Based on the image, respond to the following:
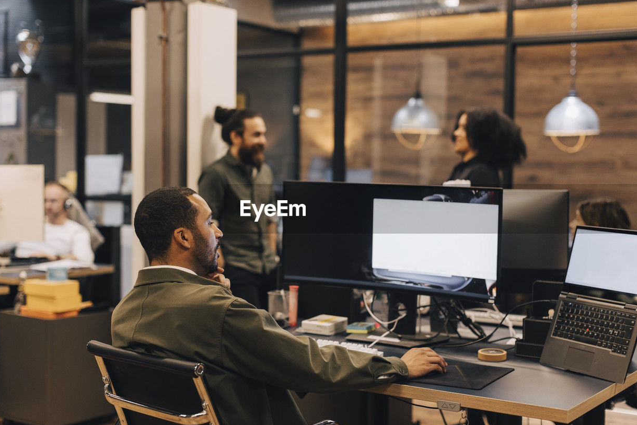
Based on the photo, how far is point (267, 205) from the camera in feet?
12.9

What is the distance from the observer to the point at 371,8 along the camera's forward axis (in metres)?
5.63

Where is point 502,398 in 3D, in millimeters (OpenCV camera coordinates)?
(451, 453, 1734)

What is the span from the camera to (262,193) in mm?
3926

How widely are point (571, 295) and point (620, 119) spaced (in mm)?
4171

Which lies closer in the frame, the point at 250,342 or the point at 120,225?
the point at 250,342

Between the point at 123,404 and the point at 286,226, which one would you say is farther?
the point at 286,226

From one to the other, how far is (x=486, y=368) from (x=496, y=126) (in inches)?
70.6

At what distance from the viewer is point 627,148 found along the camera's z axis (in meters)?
5.74

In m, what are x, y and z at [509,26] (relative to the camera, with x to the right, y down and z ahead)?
(1.27, -1.23, 4.70)

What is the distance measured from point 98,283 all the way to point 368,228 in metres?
2.80

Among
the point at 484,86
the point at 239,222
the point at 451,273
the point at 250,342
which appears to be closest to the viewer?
the point at 250,342

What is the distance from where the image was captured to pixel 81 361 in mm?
3528

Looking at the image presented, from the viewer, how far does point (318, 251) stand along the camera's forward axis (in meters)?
2.49

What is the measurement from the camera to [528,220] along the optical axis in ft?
8.23

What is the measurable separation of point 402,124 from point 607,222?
281 cm

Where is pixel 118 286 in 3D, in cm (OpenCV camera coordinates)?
(-133, 49, 474)

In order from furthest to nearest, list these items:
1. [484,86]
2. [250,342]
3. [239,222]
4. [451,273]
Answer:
[484,86] > [239,222] > [451,273] > [250,342]

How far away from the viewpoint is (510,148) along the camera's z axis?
3.56 meters

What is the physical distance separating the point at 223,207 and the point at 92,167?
3.10 meters

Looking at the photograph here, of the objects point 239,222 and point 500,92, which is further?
point 500,92

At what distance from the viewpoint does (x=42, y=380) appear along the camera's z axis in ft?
11.3

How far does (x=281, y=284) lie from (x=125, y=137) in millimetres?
4110
